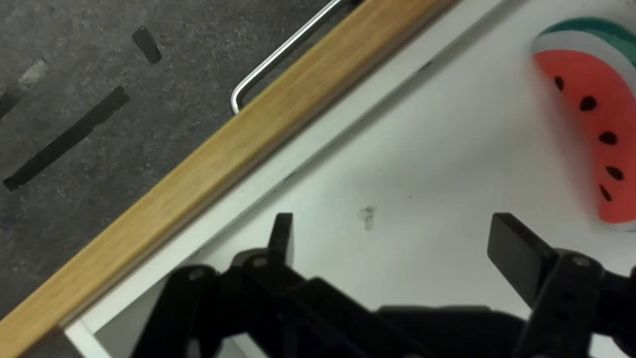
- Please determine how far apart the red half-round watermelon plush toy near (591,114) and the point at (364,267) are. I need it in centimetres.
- Close to 17.5 centimetres.
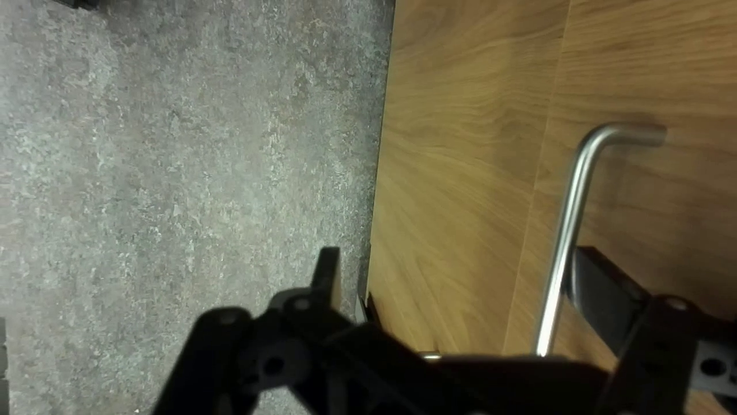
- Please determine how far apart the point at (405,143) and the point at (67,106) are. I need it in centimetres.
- Close to 62.6 centimetres.
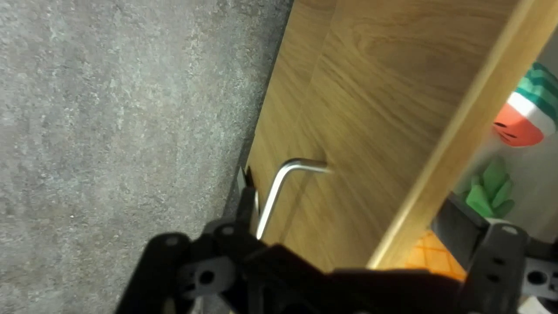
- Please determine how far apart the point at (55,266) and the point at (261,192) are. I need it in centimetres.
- Close to 89.4 centimetres.
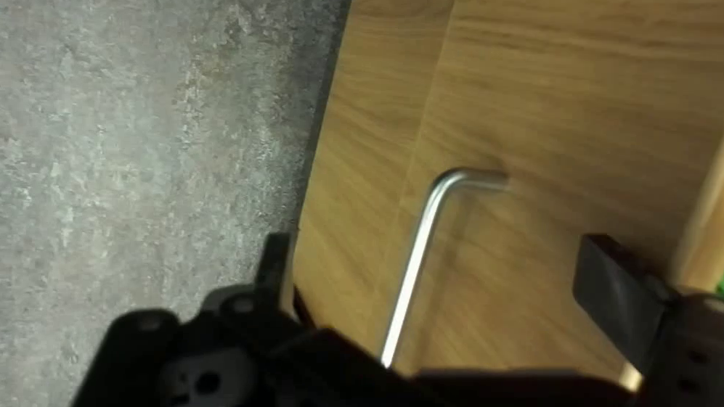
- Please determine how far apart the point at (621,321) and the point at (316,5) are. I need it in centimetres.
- Close to 84.3 centimetres.
